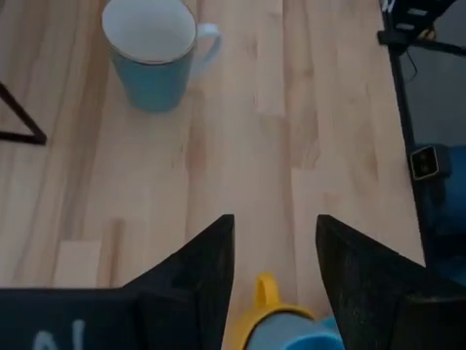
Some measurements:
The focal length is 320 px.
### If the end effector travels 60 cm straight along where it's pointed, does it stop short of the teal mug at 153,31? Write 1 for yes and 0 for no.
0

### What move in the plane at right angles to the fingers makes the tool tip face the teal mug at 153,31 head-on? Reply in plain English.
The offset is 10.9 cm left and 8.5 cm up.

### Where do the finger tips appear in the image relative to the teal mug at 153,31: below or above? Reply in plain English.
The finger tips appear below the teal mug at 153,31 in the image.

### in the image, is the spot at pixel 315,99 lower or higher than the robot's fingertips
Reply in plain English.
The spot at pixel 315,99 is higher in the image.

